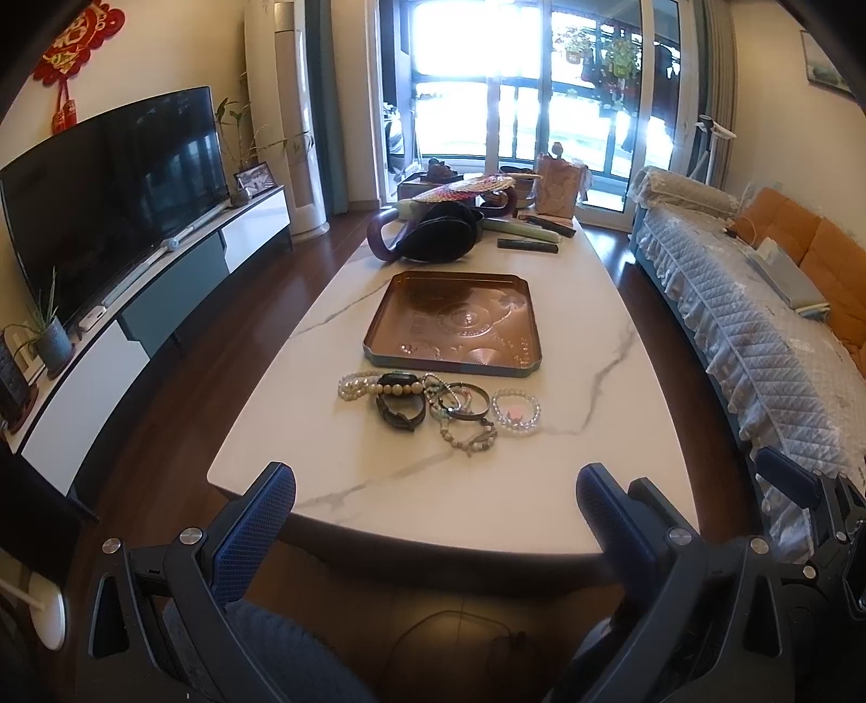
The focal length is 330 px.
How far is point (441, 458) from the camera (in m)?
0.36
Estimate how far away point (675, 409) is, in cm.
85.5
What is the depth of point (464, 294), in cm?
59.1
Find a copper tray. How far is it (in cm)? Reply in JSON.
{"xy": [434, 320], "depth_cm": 53.6}
